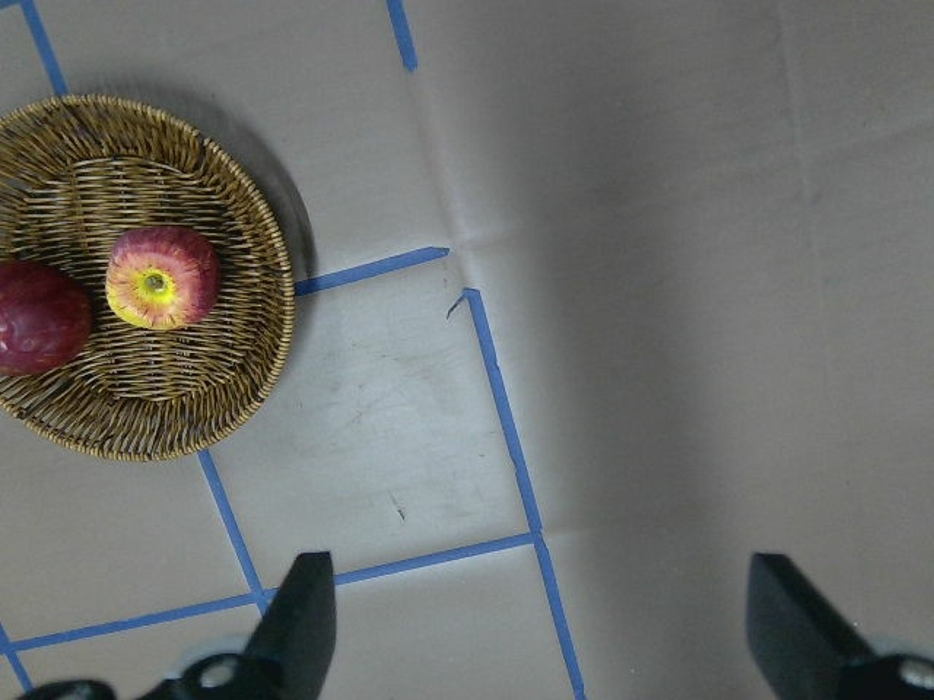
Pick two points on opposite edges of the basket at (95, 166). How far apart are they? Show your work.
Physical span ≈ 24.7 cm
Edge pixels: (147, 105), (147, 460)
Span in pixels = 460 − 105 = 355 px
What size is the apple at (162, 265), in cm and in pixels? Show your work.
Physical span ≈ 6.5 cm
Edge pixels: (162, 226), (162, 328)
Span in pixels = 328 − 226 = 102 px
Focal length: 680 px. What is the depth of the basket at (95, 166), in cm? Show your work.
Depth = focal length × physical span ÷ span in pixels = 680 × 24.7 ÷ 355 = 47.3 cm
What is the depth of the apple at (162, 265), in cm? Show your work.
Depth = focal length × physical span ÷ span in pixels = 680 × 6.5 ÷ 102 = 43.3 cm
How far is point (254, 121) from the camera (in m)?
0.467
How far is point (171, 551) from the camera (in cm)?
56.1
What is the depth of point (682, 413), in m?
0.512
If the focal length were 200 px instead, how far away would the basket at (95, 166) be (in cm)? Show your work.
Depth = focal length × physical span ÷ span in pixels = 200 × 24.7 ÷ 355 = 13.9 cm
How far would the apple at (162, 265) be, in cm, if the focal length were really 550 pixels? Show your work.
Depth = focal length × physical span ÷ span in pixels = 550 × 6.5 ÷ 102 = 35.0 cm
